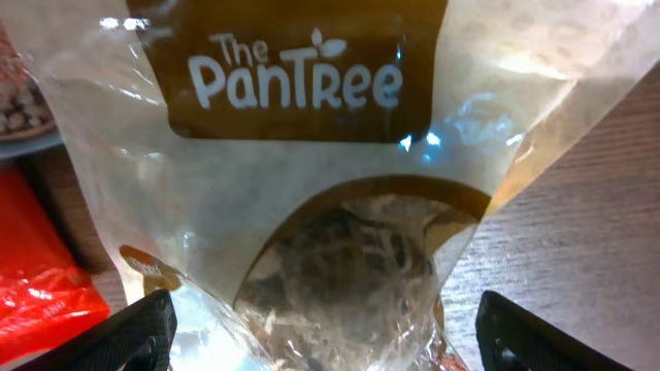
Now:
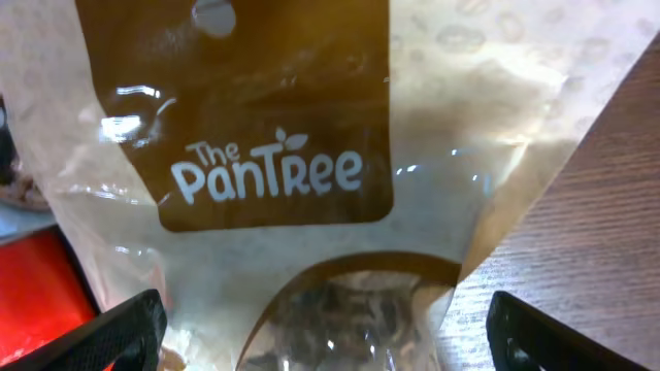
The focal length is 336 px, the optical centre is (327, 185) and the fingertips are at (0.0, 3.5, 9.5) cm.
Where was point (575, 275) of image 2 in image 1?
[560, 212]
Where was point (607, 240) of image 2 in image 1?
[594, 177]
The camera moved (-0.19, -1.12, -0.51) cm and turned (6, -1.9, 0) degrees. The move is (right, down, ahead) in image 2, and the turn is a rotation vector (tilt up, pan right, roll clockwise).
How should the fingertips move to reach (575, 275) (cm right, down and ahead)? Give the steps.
In image 1: (560, 212)
Lens distortion: small
Without the rotation = (560, 212) rotated by (-6, 1.9, 0) degrees = (580, 249)
Disparity in y = 249 − 275 = -26 px
Pixels from centre = 249 − 185 = 64 px
Depth = (focal length × move down − pixels from centre × move ahead) ÷ disparity = (336 × (-1.12) − 64 × (-0.51)) ÷ (-26) = (-376.32 − (-32.64)) ÷ (-26) = -343.68 ÷ (-26) = 13.2 cm
Right of the camera ≈ 9.9 cm
Down from the camera ≈ 3.6 cm
Offset = (right, down, depth) − fingertips = (9.9, 3.6, 13.2) − (0.0, 3.5, 9.5) = (9.9, 0.1, 3.7) cm
Would the fingertips close on that exact spot? no
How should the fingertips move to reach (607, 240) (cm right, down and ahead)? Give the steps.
In image 1: (594, 177)
Lens distortion: small
Without the rotation = (594, 177) rotated by (-6, 1.9, 0) degrees = (614, 213)
Disparity in y = 213 − 240 = -27 px
Pixels from centre = 213 − 185 = 28 px
Depth = (focal length × move down − pixels from centre × move ahead) ÷ disparity = (336 × (-1.12) − 28 × (-0.51)) ÷ (-27) = (-376.32 − (-14.28)) ÷ (-27) = -362.04 ÷ (-27) = 13.4 cm
Right of the camera ≈ 11.4 cm
Down from the camera ≈ 2.2 cm
Offset = (right, down, depth) − fingertips = (11.4, 2.2, 13.4) − (0.0, 3.5, 9.5) = (11.4, -1.3, 3.9) cm
Would the fingertips close on that exact spot? no
